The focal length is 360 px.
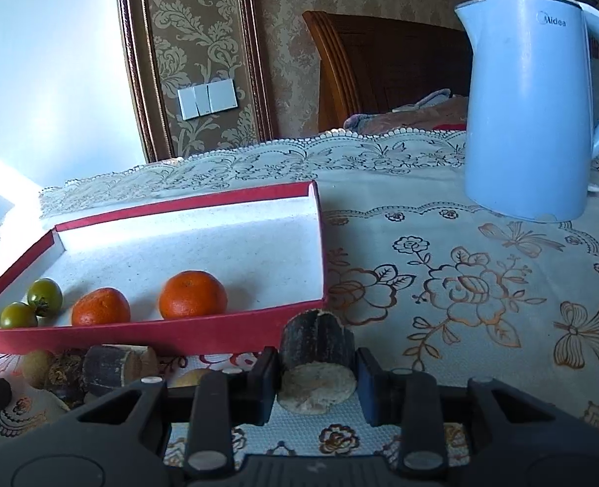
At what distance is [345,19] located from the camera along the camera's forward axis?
3.886ft

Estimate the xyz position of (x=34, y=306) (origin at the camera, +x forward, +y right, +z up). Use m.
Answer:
(0.245, -0.221, -0.048)

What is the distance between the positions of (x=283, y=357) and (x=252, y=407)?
0.034 metres

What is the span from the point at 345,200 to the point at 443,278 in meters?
0.167

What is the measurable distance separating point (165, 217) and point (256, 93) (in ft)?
2.693

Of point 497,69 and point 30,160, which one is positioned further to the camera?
point 30,160

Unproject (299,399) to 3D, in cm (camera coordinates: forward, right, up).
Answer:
(12.3, 0.0, -5.5)

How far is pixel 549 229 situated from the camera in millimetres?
283

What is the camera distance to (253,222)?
0.358 meters

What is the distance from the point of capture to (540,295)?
209 millimetres

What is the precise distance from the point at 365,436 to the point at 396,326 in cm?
7.8

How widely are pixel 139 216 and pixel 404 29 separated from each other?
4.867 feet

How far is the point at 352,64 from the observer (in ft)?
3.862

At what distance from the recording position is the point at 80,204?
556mm

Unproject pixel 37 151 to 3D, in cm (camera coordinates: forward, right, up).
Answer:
(77.2, -69.3, 25.3)

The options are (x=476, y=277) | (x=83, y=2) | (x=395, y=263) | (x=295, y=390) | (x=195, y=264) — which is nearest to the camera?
(x=295, y=390)

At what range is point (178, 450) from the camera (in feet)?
0.449

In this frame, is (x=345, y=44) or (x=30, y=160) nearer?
(x=30, y=160)

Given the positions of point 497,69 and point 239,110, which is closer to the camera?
point 497,69

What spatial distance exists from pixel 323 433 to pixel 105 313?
0.154 metres

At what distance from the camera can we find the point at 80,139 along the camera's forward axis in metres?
0.825

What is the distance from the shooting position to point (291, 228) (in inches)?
13.27

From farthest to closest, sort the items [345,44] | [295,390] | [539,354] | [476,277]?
[345,44] > [476,277] > [539,354] > [295,390]
